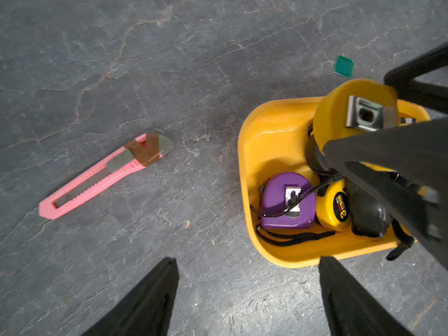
Point to a pink utility knife.

104,174

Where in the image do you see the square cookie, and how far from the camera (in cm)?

No square cookie in view, so I can't say.

How far must you still advance to be level with the yellow tape measure at 337,116? Report lengths in cm. Reply in plain English.

Depth-wise, along the approach, the yellow tape measure at 337,116 lies in front of the fingers by 6 cm.

